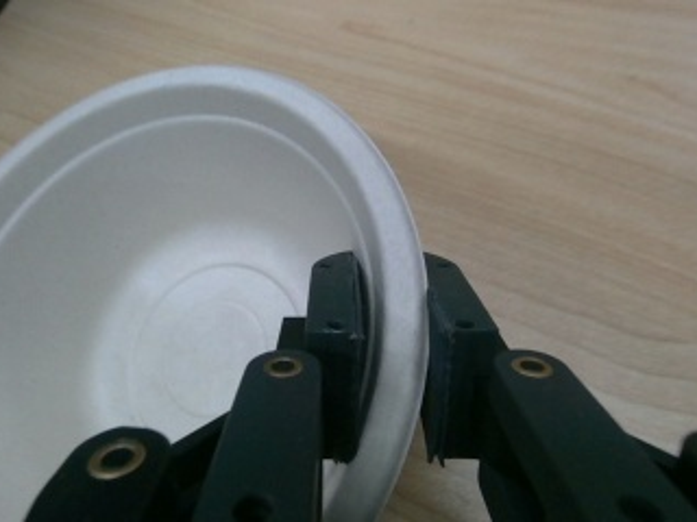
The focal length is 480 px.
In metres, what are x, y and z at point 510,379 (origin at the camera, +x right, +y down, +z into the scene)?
(0.022, 0.016, 0.066)

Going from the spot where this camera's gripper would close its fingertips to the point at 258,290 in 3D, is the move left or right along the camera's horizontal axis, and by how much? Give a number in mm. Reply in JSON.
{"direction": "left", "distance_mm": 35}

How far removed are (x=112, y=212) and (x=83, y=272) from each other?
21 mm

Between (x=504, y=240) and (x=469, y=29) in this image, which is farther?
(x=469, y=29)

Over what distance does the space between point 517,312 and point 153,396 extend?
0.11m

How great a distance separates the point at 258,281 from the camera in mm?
150

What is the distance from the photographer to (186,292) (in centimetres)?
15.4

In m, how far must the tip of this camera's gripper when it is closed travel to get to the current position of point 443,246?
0.05

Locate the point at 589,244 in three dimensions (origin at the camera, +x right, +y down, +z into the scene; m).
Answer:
(0.075, -0.005, 0.149)

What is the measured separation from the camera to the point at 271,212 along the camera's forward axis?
144 mm

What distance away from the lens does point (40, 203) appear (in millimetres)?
139

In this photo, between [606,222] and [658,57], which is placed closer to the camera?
[606,222]

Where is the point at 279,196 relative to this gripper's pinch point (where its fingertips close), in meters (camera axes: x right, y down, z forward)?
(-0.027, -0.025, 0.025)

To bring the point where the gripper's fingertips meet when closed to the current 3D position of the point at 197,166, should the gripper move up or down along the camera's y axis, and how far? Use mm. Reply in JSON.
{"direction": "up", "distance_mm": 35}

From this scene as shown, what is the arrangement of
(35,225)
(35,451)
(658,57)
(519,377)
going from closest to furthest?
(519,377) → (35,451) → (35,225) → (658,57)

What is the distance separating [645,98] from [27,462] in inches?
8.66

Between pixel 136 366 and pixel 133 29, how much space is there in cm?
17.5

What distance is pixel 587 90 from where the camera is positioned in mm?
176

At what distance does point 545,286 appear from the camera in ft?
0.47

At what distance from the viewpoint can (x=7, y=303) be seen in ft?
0.41

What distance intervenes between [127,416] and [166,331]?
0.089 ft

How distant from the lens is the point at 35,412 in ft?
0.40

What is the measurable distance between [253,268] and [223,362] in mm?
32

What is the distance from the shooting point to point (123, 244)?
151 millimetres

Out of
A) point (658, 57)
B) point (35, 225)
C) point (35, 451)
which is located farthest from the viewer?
point (658, 57)

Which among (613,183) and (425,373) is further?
(613,183)

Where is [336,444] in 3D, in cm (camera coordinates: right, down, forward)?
(-0.2, 2.9, 7.6)
